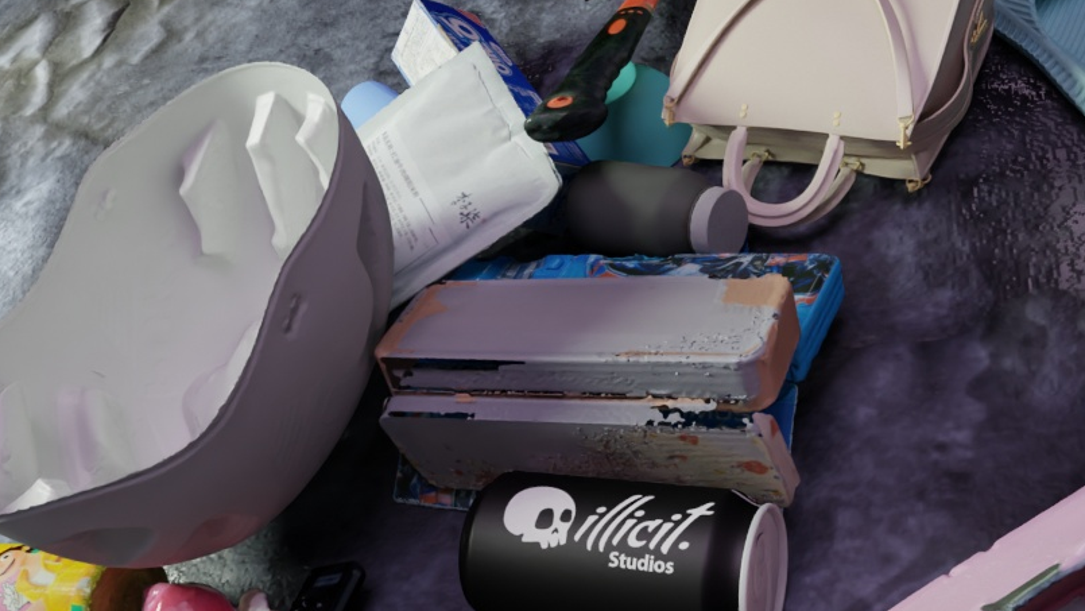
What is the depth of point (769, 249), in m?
0.716
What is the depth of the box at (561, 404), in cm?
63.2
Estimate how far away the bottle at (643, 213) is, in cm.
75.5
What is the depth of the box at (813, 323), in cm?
68.7
